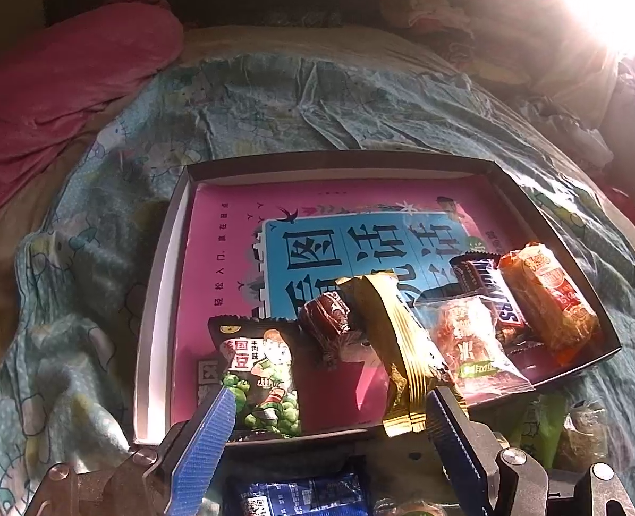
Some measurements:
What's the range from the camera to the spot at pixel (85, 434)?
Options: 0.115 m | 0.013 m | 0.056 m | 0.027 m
0.115 m
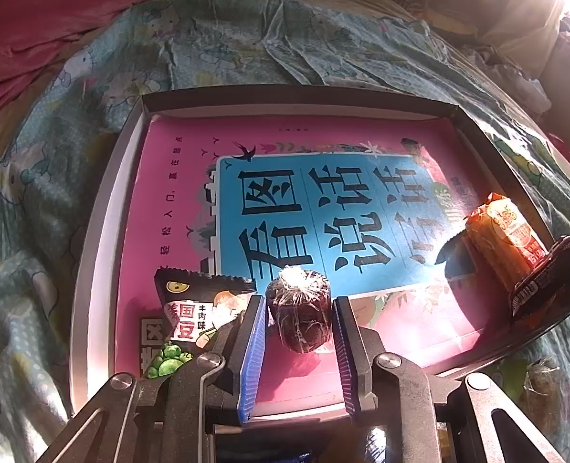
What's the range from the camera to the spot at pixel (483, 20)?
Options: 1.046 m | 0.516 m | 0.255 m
1.046 m
